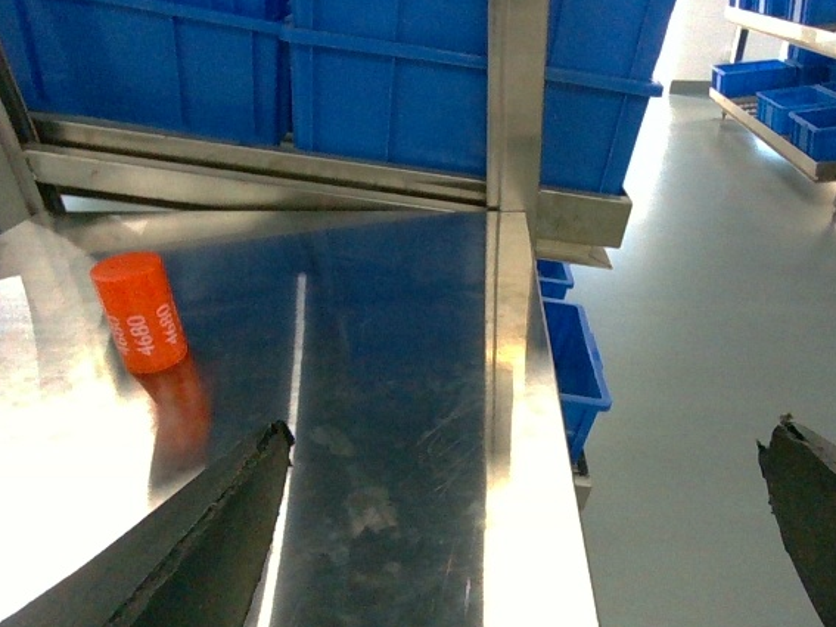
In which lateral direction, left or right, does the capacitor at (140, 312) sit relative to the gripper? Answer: left
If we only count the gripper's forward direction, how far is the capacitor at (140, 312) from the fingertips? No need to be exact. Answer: about 29 cm
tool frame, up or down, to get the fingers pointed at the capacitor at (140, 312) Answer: down
